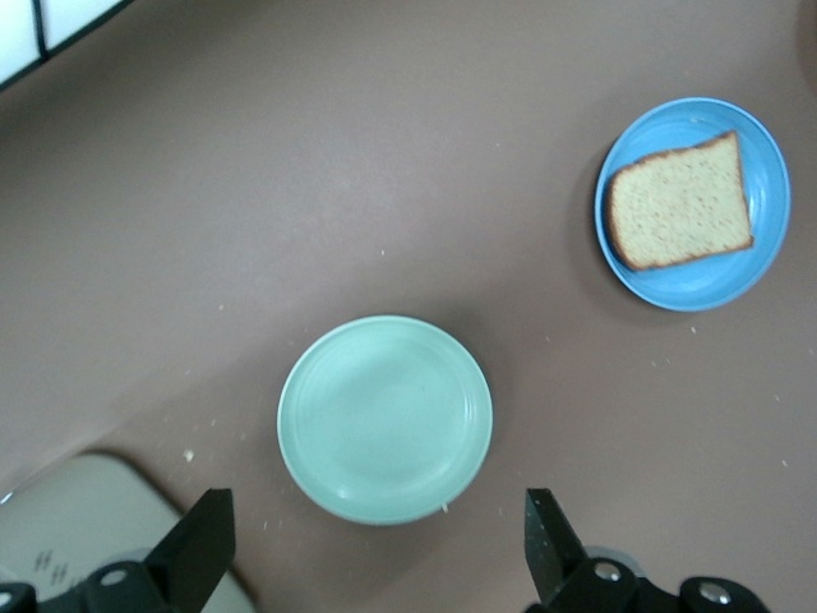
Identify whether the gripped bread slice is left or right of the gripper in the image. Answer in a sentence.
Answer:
For the gripped bread slice, it's right.
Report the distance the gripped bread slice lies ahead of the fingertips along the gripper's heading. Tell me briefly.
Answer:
The gripped bread slice: 0.317 meters.
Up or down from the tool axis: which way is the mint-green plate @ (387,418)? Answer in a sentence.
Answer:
The gripper should go down.
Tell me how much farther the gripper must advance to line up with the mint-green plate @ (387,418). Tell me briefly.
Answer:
Around 0.307 meters forward.
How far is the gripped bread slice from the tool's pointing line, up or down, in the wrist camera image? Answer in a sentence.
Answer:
Shift 0.132 meters up to line up.
